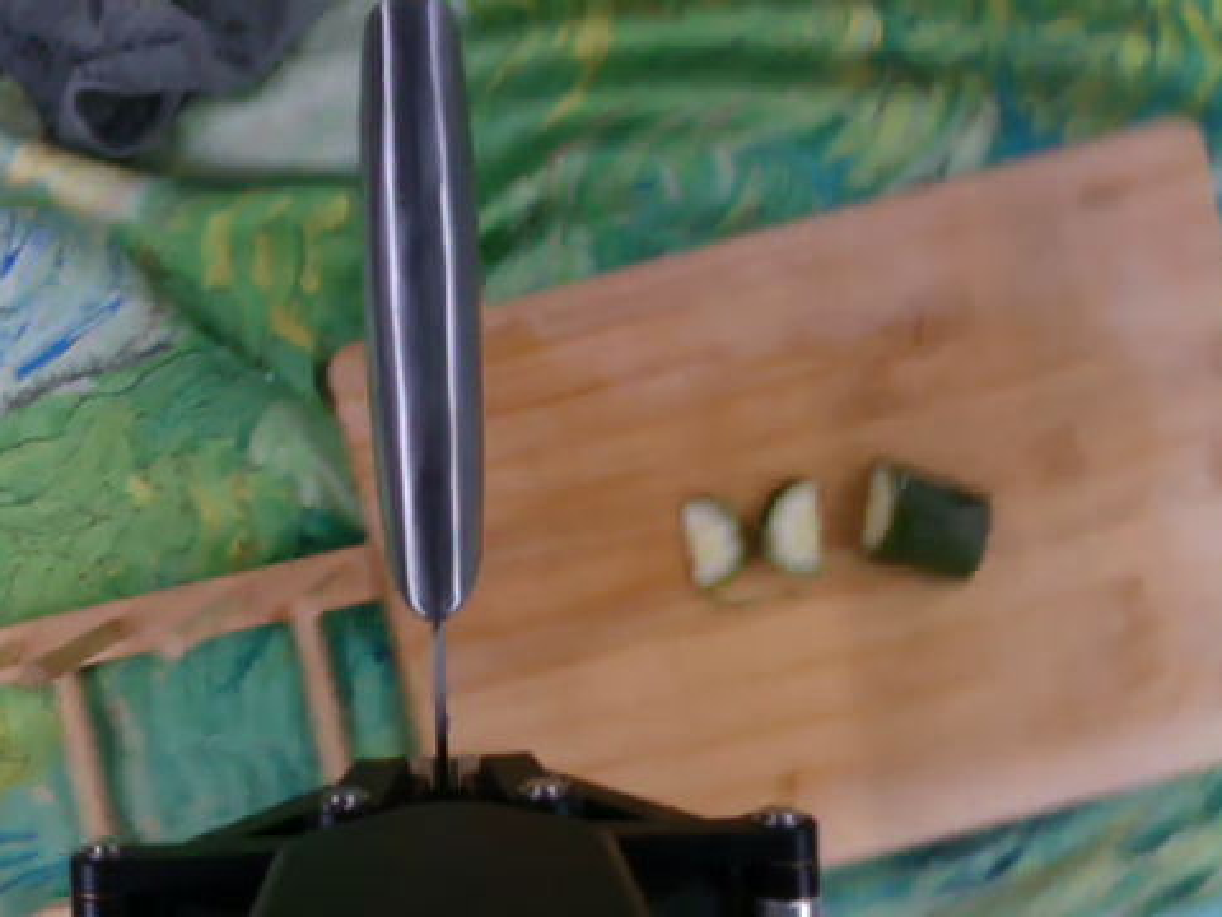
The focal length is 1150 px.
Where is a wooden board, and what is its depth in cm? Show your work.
Pixel: (973, 329)
Opposite edges: (773, 233), (932, 836)
Size in pixels = √((932 − 773)² + (836 − 233)²) = 624 px
Actual size ≈ 23.5 cm
Distance = focal length × actual size / size in pixels = 1150 × 23.5 / 624 = 43.3 cm
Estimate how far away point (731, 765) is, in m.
0.436
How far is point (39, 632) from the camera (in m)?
0.443
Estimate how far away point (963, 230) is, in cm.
43.0
